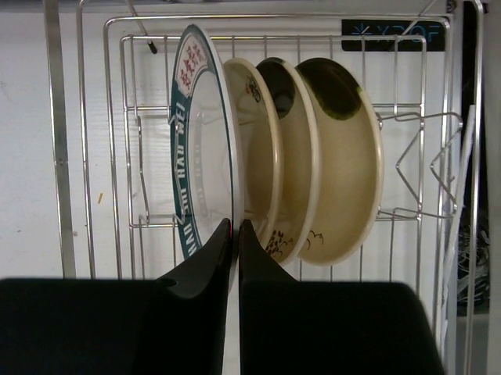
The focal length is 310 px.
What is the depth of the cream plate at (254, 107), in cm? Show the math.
Physical size: about 10.8 cm
Edge pixels: (246, 60), (271, 233)
Size in pixels = sqrt((271 - 246)^2 + (233 - 60)^2) = 175 px
Distance from the camera = focal length * physical size / size in pixels = 310 * 10.8 / 175 = 19.1 cm
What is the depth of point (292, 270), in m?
0.32
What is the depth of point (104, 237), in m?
0.31
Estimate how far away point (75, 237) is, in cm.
31.3
